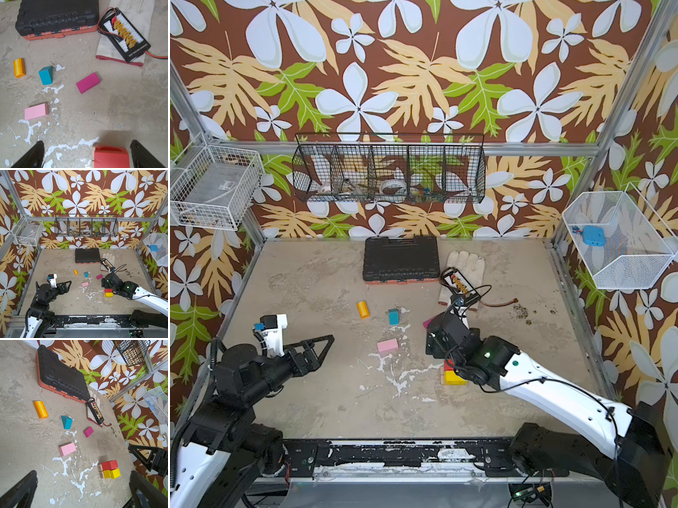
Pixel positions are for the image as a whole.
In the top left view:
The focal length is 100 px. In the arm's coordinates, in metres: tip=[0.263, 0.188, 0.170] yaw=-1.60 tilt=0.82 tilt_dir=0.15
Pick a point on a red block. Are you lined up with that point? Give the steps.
Red block: pixel (112, 161)
Where the gripper would land if lowered straight down: (97, 134)
Gap right in the image ~ 0.027 m
Gap up in the image ~ -0.036 m
Image right, in the arm's axes = (cos(yaw), sin(yaw)) = (cos(-1.60), sin(-1.60)) = (-0.029, -1.000)
Image up, in the arm's axes = (-sin(yaw), cos(yaw)) = (1.000, -0.029)
Move = gap right * image right + gap up * image up = 0.027 * (-0.029, -1.000) + (-0.036) * (1.000, -0.029) = (-0.037, -0.026) m
Target = tip + move = (0.263, 0.188) + (-0.037, -0.026) = (0.226, 0.162) m
Distance to move = sqrt((-0.037)**2 + (-0.026)**2) = 0.045 m
Lined up (within 0.02 m)? 0.045 >= 0.02, so no
